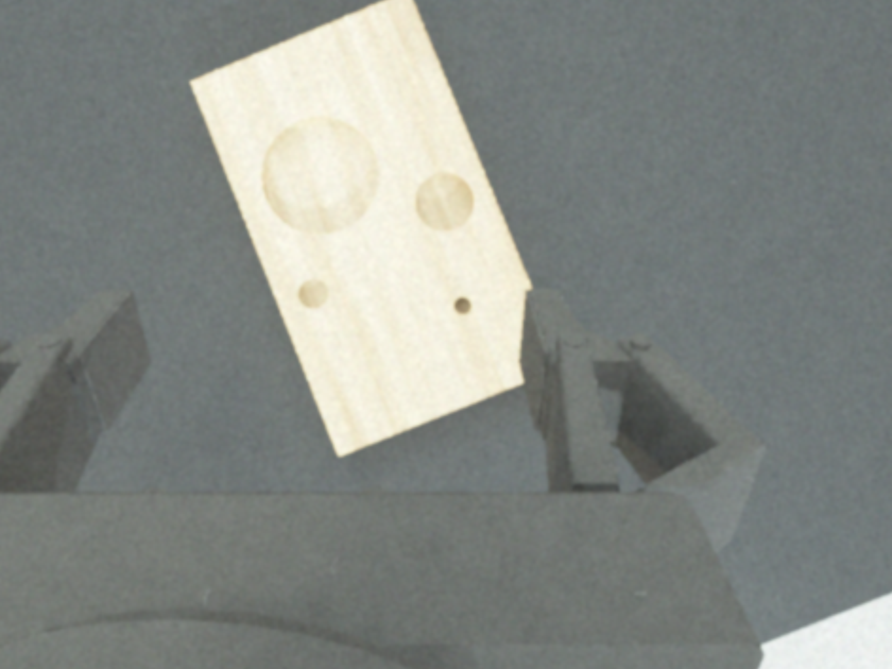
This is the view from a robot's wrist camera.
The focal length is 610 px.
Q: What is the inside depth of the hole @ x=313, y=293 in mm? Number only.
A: 5
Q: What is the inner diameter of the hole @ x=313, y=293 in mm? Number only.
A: 12
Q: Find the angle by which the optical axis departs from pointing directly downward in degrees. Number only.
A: 4
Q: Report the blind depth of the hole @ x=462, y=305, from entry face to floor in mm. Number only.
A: 11
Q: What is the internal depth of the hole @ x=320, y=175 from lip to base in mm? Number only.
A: 7
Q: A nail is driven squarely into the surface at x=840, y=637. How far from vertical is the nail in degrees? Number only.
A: 0
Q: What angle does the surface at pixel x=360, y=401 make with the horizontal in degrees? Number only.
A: 0
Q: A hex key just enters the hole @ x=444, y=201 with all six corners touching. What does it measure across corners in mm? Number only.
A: 23
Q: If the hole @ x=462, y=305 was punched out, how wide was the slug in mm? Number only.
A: 7
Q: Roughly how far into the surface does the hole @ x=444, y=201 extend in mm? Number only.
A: 9
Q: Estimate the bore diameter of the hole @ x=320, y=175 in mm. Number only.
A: 46
